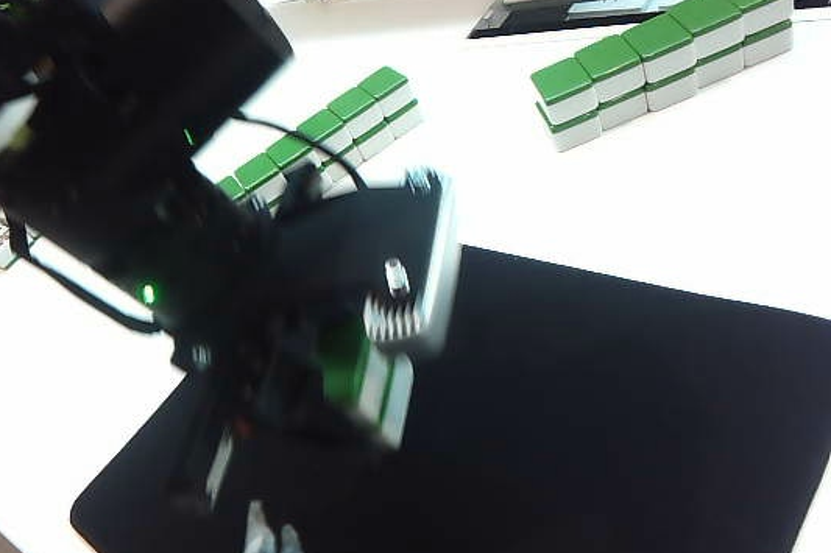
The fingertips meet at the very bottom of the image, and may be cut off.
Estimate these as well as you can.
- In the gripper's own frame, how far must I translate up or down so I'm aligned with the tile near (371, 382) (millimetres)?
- down 135 mm
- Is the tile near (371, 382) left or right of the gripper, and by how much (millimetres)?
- right 19 mm
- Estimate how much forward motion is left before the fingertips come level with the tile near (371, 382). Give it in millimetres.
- 186 mm
